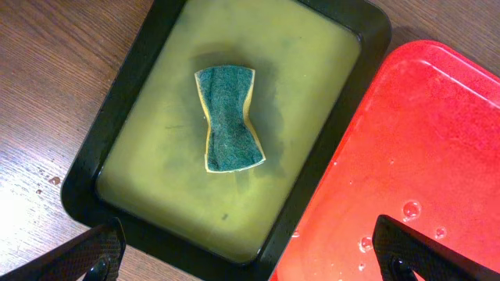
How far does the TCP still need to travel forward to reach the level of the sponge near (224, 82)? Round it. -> 14 cm.
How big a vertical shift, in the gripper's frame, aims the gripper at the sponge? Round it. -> Up by 2 cm.
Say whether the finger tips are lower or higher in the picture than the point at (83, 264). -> Higher.
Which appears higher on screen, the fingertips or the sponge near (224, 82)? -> The sponge near (224, 82).
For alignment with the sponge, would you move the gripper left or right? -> Left.
